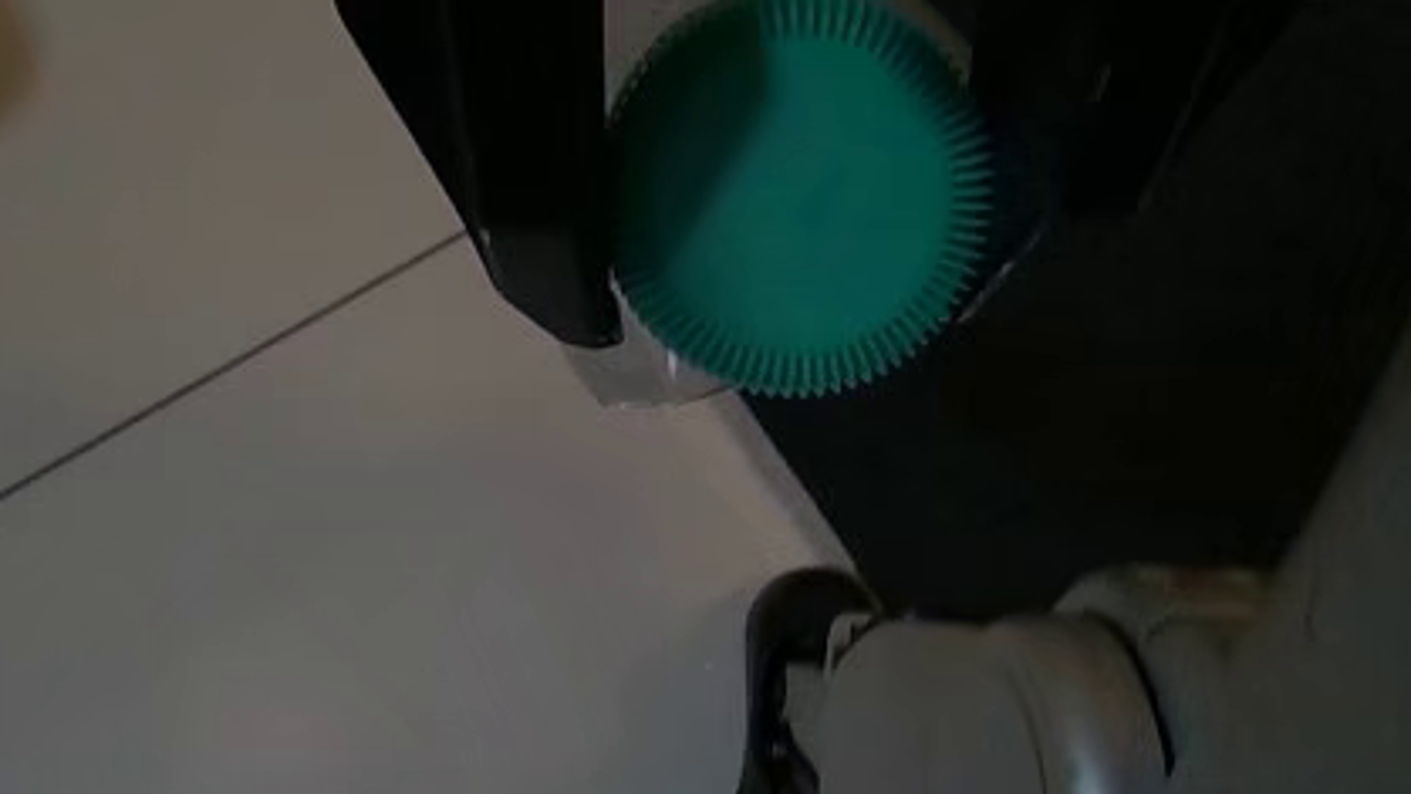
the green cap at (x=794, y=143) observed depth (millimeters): 95
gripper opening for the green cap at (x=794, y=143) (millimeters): 29
